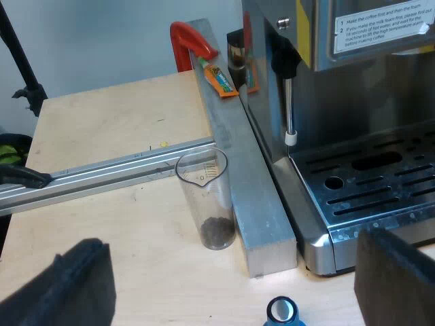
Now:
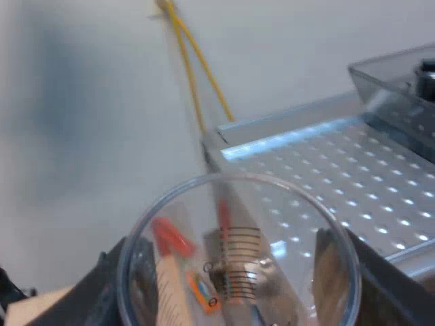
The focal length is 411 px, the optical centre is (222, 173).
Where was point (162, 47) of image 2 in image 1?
out of view
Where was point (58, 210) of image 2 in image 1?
[90, 49]
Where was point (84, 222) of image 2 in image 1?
[115, 65]
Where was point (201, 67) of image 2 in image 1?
out of view
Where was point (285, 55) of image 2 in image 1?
out of view
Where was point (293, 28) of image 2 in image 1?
out of view
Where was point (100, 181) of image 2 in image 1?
[130, 20]
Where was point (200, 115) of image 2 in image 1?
out of view
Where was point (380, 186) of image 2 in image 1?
out of view
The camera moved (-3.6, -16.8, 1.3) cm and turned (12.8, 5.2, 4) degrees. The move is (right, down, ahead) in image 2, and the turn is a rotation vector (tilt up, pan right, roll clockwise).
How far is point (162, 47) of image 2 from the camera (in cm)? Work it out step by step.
In image 1: out of view, so can't triangulate
Depth by eye: about 106.9 cm
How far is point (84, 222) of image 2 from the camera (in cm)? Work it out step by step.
In image 1: (115, 65)
Lens distortion: small
Without the rotation = (115, 65) rotated by (-12.8, -5.2, -4) degrees = (74, 166)
Parallax in y = 166 - 222 = -56 px
Pixels from centre = 166 - 173 = -7 px
Depth = (focal length * move down - pixels from centre * move ahead) / parallax = (411 * (-16.8) - (-7) * 1.3) / (-56) = (-6904.8 - (-9.1)) / (-56) = -6895.7 / (-56) = 123.1 cm
